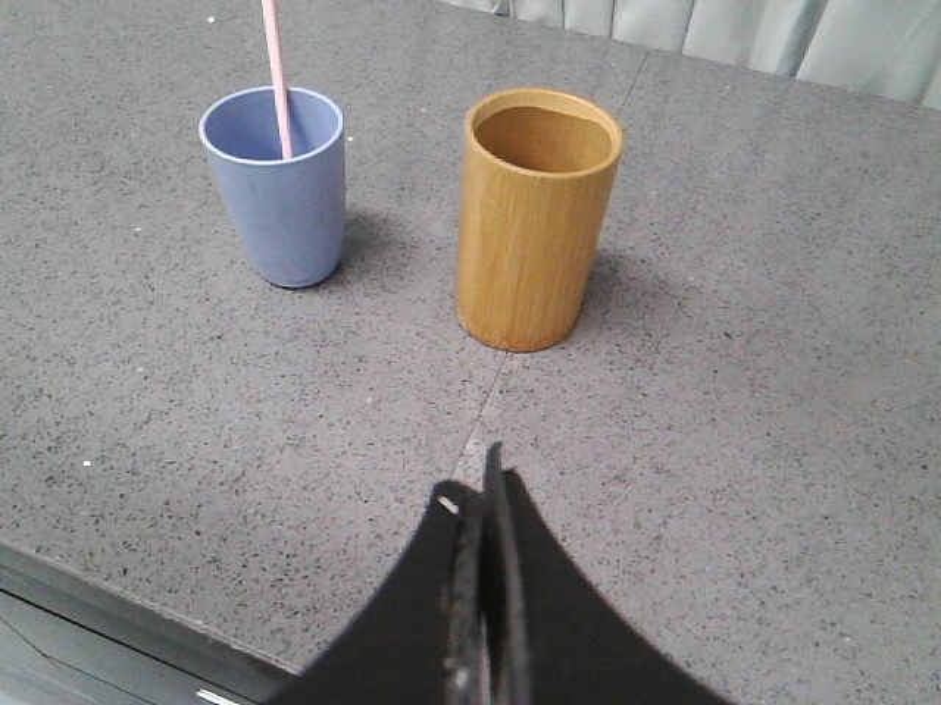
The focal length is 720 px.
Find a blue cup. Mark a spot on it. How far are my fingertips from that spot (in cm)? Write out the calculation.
Where the fingertips would meet: at (484, 533), depth: about 11.7 cm
Blue cup: at (285, 204), depth: about 40.4 cm
Ahead = object depth - fingertip depth = 40.4 - 11.7 = 28.7 cm
Right of the fingertips: about -10.3 cm
Down from the fingertips: about -10.5 cm
Straight-line distance = sqrt(ahead^2 + right^2 + down^2) = sqrt(28.7^2 + (-10.3)^2 + (-10.5)^2) = 32.2 cm
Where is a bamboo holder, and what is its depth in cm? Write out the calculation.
Pixel: (544, 150)
Edge pixels: (531, 350), (546, 89)
Apparent size = sqrt((546 - 531)^2 + (350 - 89)^2) = 261 px
Actual size: about 14.9 cm
Distance from the camera = focal length * actual size / apparent size = 720 * 14.9 / 261 = 41.1 cm
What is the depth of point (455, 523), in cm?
9.6
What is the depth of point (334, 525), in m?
0.359
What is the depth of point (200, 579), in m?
0.335
